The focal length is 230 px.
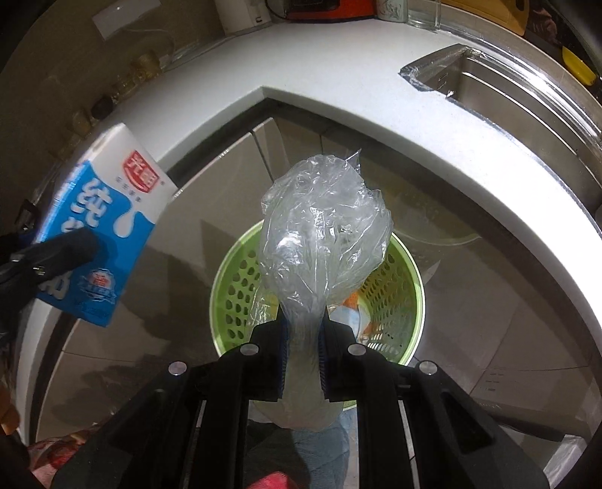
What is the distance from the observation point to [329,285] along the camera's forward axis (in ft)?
0.319

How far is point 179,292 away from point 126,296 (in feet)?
0.319

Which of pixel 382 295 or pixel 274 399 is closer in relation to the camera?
pixel 274 399

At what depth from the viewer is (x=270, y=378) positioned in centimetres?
6.8

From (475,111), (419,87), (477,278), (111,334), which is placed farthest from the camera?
(111,334)

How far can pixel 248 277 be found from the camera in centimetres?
34.9

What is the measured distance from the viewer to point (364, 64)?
208 mm

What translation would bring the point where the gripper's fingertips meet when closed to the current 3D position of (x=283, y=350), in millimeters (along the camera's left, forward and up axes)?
(7, -50, -1)

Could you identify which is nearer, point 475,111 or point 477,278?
point 475,111

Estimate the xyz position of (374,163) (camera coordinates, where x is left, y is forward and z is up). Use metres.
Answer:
(-0.073, 0.209, 0.083)

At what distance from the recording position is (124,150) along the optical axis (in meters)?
0.095

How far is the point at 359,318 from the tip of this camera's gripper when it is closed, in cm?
36.3

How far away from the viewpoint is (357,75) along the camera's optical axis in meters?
0.195

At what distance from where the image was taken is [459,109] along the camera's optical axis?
0.152 m

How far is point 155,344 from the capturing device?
347 millimetres

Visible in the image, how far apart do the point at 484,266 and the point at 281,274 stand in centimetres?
20.6

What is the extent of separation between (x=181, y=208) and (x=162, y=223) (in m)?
0.031

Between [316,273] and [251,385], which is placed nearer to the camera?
[251,385]

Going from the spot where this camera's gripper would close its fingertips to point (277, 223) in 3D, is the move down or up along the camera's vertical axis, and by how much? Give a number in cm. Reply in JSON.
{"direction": "up", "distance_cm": 4.8}

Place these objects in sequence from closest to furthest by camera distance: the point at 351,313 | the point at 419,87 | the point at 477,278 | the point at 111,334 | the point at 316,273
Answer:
1. the point at 316,273
2. the point at 419,87
3. the point at 477,278
4. the point at 111,334
5. the point at 351,313

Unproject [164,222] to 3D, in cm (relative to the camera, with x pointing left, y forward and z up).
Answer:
(16.6, 24.9, 3.1)

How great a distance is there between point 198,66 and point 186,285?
441mm

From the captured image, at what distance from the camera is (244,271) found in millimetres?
336

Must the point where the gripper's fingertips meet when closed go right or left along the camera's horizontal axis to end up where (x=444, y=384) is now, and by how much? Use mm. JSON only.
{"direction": "right", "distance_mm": 45}

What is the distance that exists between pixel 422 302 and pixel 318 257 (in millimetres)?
201

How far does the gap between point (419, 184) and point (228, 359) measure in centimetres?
19.4

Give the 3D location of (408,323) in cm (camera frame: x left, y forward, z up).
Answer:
(-13.4, 25.4, -9.3)
